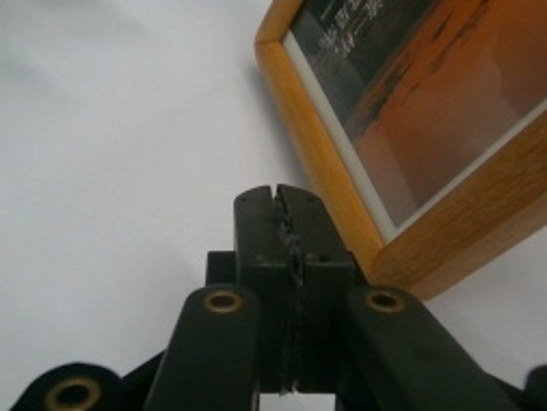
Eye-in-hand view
The surface at (323, 109) appears at a camera distance of 16 cm.
The surface at (327, 197) appears at a camera distance of 15 cm.
The surface at (507, 284) appears at a camera distance of 15 cm.
The surface at (543, 167) appears at a camera distance of 10 cm.
The surface at (55, 213) appears at a camera distance of 16 cm.
The surface at (504, 124) appears at a camera distance of 11 cm.
In this image, the depth of the surface at (340, 150) is roughly 15 cm.
